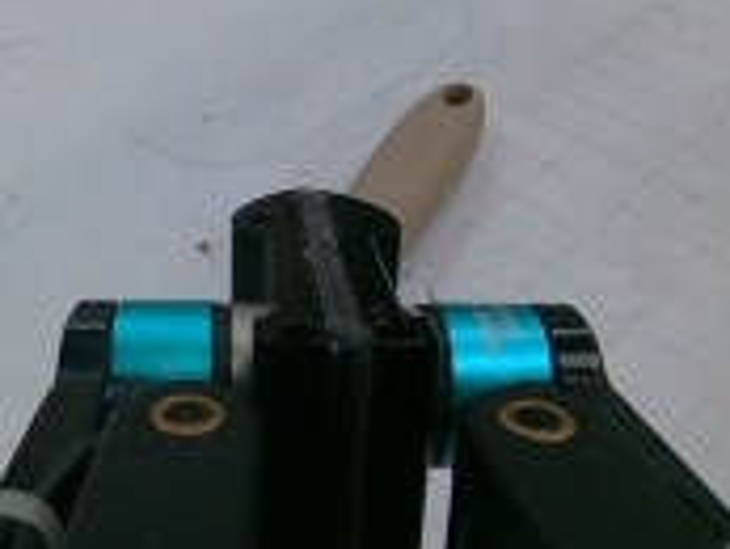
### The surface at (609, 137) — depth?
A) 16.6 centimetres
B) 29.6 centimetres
B

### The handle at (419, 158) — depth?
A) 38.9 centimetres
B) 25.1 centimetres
B

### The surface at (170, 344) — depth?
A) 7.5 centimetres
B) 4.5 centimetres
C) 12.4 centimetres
A

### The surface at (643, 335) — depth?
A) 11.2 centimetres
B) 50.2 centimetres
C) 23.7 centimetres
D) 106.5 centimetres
C

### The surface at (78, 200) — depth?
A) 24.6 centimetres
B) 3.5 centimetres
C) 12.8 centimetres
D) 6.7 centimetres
A

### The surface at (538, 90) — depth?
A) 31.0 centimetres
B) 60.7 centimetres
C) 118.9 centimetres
A

